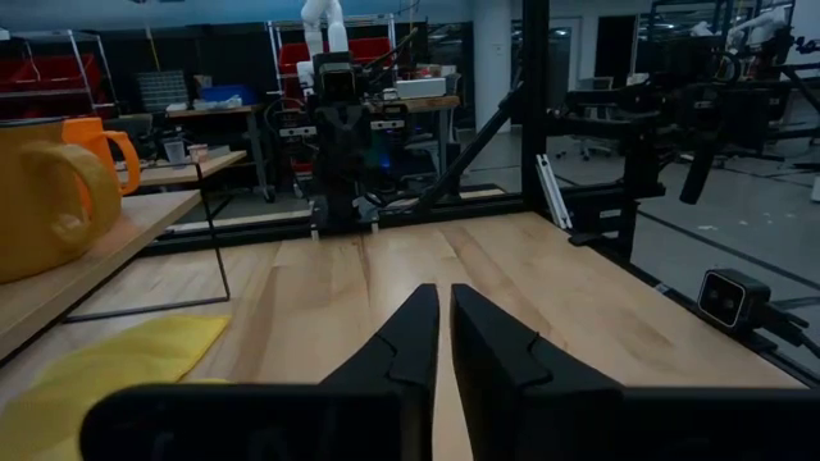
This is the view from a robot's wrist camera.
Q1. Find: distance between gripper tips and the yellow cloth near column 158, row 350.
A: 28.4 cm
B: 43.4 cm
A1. B: 43.4 cm

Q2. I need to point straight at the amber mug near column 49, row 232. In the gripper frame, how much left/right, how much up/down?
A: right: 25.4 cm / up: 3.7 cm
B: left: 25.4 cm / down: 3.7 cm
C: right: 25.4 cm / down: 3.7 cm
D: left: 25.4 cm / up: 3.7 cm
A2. B: left: 25.4 cm / down: 3.7 cm

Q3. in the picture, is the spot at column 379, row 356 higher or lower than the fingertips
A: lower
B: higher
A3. A: lower

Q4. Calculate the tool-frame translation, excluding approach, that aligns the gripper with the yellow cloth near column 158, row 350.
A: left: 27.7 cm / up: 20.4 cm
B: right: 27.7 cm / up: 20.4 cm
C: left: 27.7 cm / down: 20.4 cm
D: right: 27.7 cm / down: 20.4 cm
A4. C: left: 27.7 cm / down: 20.4 cm

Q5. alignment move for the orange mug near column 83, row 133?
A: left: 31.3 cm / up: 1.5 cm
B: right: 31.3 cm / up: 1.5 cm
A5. A: left: 31.3 cm / up: 1.5 cm

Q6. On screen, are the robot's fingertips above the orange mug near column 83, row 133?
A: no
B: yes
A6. A: no

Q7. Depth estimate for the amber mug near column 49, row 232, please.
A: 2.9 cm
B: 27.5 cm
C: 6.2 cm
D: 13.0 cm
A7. B: 27.5 cm

